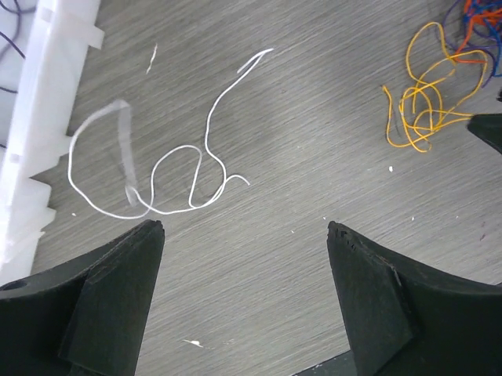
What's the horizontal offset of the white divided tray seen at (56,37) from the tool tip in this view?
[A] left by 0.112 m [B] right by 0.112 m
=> A
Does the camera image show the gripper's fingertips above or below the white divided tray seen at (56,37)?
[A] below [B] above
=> A
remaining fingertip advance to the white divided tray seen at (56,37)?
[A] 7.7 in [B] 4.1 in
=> B
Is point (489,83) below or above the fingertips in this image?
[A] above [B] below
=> A
